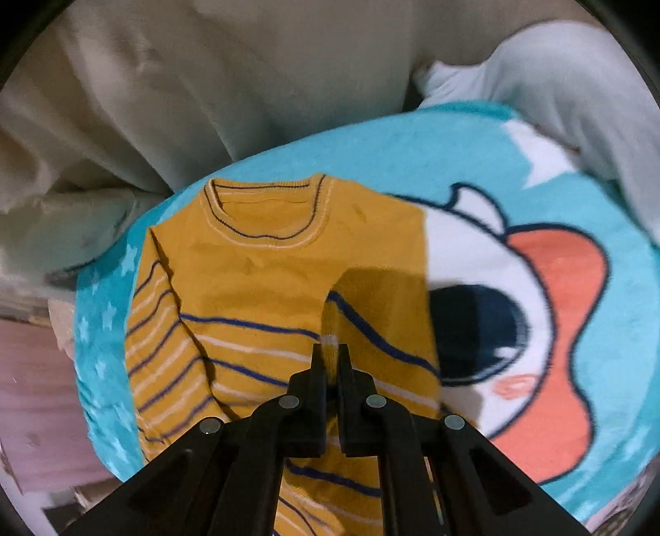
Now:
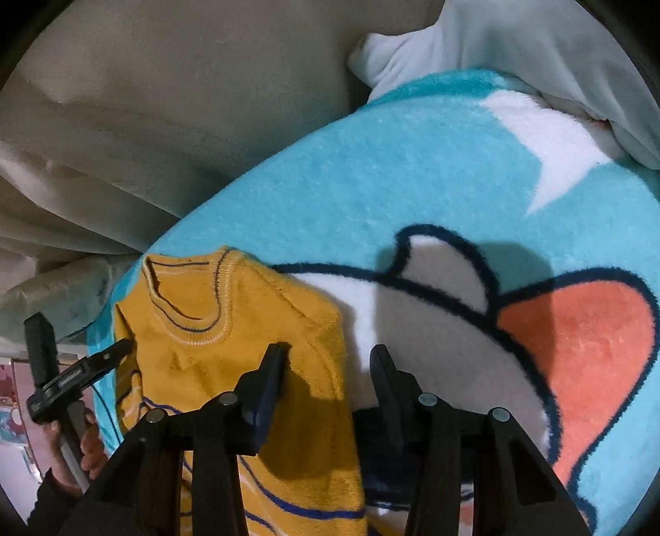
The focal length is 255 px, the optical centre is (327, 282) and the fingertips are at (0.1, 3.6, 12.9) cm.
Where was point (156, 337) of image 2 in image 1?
[213, 250]
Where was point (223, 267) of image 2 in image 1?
[325, 185]
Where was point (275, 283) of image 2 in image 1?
[376, 200]
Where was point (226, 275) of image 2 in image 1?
[328, 191]
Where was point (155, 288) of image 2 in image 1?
[220, 206]
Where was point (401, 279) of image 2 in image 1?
[454, 210]
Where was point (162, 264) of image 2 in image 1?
[231, 187]
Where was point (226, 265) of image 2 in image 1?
[327, 183]
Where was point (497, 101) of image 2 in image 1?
[511, 125]
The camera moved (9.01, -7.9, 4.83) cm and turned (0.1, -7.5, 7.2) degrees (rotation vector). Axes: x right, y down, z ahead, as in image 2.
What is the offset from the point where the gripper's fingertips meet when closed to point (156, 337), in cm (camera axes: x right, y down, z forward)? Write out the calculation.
Same point in image 1: (213, 250)
Lens distortion: too large to triangulate
Depth: about 18.6 cm
Right of the camera: about -15.1 cm
Down from the camera: about 4.9 cm
Offset = (right, down, depth) - fingertips = (-15.1, 4.9, 18.6) - (0.1, 3.6, 12.9) = (-15.2, 1.3, 5.7) cm
If I closed now, would that point be between the fingertips? no
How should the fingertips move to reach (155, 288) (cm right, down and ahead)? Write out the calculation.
Same point in image 1: (220, 206)
Lens distortion: too large to triangulate
Depth: about 19.7 cm
Right of the camera: about -15.9 cm
Down from the camera: about 0.6 cm
Offset = (right, down, depth) - fingertips = (-15.9, 0.6, 19.7) - (0.1, 3.6, 12.9) = (-16.0, -3.0, 6.8) cm
If I closed now, would that point be between the fingertips? no
